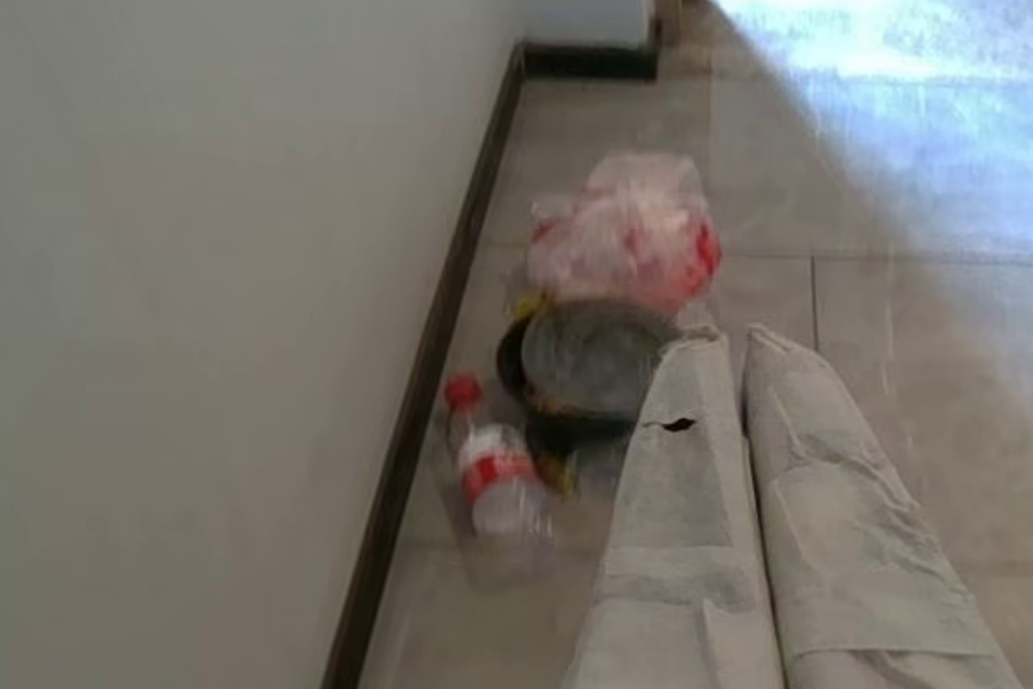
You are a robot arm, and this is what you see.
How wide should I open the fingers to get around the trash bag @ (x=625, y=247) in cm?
Something like 18.2 centimeters.
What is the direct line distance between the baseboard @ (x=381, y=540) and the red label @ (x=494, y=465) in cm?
Just about 11.2 centimeters.
